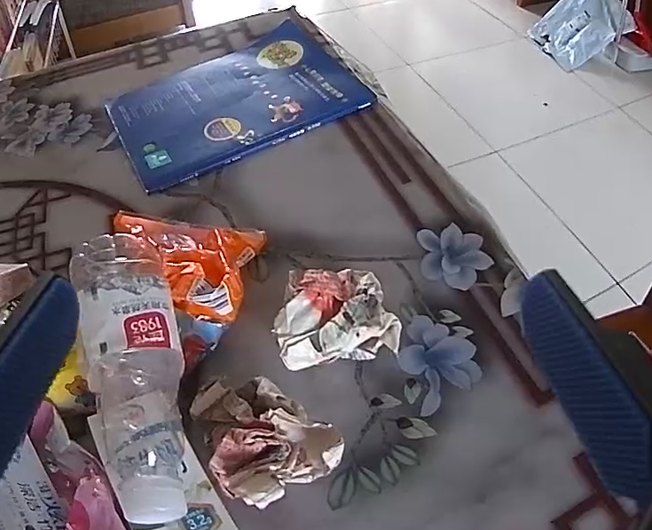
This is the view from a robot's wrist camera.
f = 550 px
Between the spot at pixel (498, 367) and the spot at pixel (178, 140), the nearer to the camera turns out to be the spot at pixel (498, 367).
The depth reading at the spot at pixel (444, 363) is 0.357 meters.
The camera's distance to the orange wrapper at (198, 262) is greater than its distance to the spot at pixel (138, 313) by 0.062 meters.
